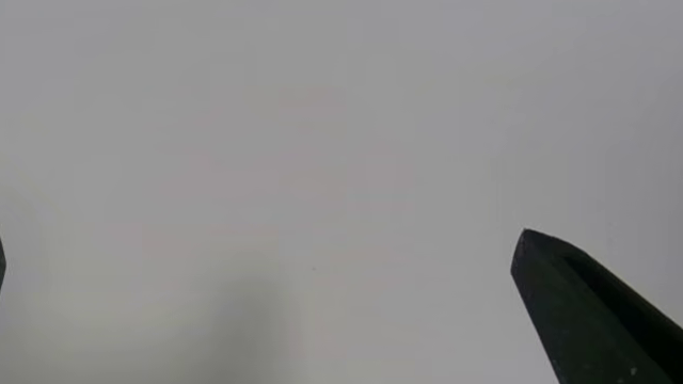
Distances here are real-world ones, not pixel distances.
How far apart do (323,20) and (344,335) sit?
126mm

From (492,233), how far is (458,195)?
1.7 cm

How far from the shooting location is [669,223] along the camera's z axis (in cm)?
25.4

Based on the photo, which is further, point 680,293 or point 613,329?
point 680,293

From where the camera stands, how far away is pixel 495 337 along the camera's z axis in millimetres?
231

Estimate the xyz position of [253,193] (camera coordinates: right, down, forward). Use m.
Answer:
(-0.032, 0.001, 0.246)

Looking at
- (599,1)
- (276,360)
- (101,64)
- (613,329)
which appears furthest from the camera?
(599,1)

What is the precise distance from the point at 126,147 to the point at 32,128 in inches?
1.51

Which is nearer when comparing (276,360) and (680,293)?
(276,360)

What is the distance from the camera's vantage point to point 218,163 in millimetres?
249

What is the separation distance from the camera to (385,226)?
0.245 metres

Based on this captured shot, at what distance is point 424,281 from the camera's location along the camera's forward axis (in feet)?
0.778

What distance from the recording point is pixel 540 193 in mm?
255

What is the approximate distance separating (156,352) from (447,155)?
124 millimetres

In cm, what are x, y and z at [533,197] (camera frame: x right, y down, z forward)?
(6.4, 0.3, 25.4)

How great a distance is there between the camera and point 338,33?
27.8 cm

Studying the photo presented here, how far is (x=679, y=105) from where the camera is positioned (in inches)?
10.82

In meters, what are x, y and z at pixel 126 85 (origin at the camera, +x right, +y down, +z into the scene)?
(-0.083, -0.041, 0.261)

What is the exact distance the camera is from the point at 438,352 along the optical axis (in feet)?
0.745

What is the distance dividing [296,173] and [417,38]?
73mm

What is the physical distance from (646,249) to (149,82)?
18.4cm

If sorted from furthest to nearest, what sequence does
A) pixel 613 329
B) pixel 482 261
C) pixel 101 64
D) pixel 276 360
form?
pixel 101 64 > pixel 482 261 > pixel 276 360 > pixel 613 329
